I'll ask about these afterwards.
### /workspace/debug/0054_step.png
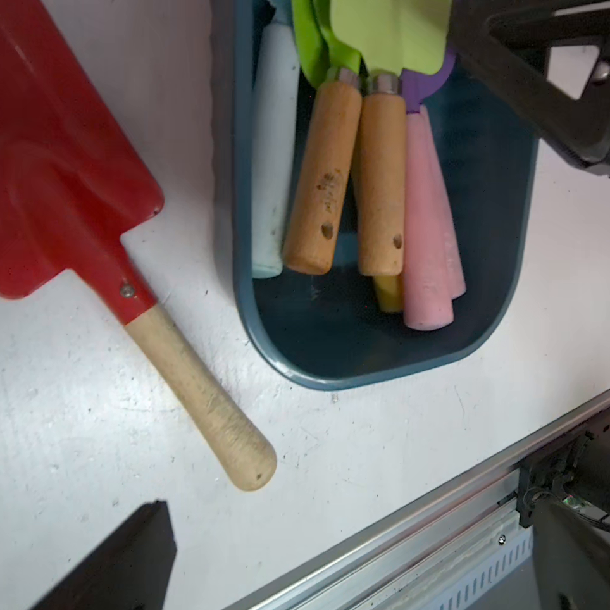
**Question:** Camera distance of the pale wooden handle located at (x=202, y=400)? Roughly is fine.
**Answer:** It's about 0.18 metres away.

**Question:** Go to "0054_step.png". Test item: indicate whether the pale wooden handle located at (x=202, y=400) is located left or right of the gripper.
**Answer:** That's left.

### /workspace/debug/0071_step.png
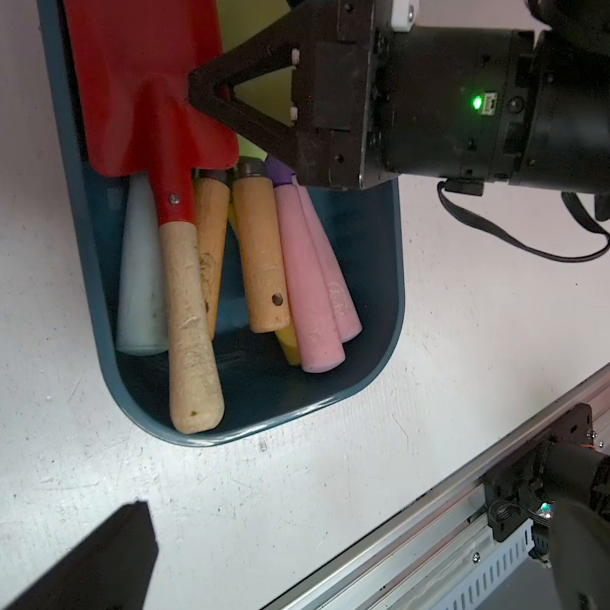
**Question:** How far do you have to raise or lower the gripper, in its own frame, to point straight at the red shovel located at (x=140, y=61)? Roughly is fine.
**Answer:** Shift 0.09 metres up to line up.

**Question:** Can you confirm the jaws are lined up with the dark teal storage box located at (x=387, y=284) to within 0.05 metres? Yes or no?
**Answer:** Yes

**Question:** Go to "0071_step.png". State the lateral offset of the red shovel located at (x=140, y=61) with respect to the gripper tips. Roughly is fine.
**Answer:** 0.10 metres to the left, approximately.

